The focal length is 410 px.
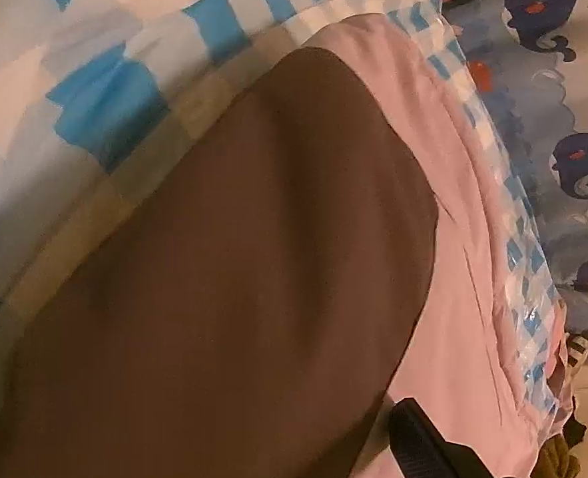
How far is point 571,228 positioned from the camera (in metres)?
1.077

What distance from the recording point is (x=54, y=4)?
0.109 meters

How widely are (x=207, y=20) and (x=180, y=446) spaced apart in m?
0.208

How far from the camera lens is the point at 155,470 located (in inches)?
2.69

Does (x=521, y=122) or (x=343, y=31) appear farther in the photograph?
(x=521, y=122)

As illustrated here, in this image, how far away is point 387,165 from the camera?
0.137 m

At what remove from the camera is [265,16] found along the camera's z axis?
0.265 metres

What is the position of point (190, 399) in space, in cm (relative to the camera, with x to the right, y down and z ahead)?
(-2.1, 3.3, 7.8)

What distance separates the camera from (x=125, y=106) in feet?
0.457

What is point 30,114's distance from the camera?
0.100 metres

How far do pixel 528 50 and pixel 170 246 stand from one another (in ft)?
3.708

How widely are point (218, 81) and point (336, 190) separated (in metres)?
0.119

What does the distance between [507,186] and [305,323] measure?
0.910 m

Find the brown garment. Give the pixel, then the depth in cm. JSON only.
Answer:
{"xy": [210, 324], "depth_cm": 8.7}

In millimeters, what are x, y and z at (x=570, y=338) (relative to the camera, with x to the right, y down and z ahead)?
(1128, 346, 1341)

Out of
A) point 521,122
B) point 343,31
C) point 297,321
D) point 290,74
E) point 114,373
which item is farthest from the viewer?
point 521,122

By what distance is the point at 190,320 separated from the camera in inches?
3.37

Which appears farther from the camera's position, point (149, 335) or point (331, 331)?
point (331, 331)
